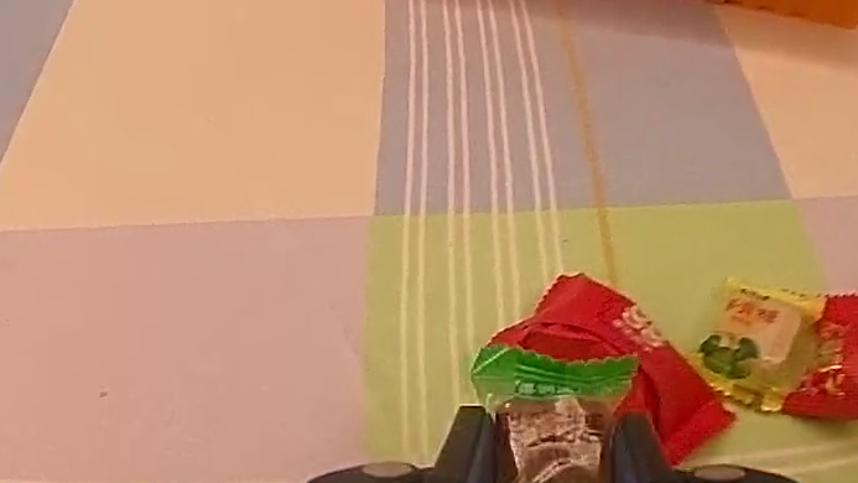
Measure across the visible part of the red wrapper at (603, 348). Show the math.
Actual size: about 6.3 cm
Edge pixels: (537, 304), (722, 429)
Size in the image = sqrt((722 - 537)^2 + (429 - 304)^2) = 223 px
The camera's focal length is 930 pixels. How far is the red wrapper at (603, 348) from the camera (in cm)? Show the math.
Distance from the camera = focal length * actual size / size in the image = 930 * 6.3 / 223 = 26.3 cm
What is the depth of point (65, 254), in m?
0.277
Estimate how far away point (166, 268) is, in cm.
27.8
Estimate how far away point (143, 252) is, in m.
0.281
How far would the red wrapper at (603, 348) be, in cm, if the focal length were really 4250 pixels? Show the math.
Distance from the camera = focal length * actual size / size in the image = 4250 * 6.3 / 223 = 120.1 cm
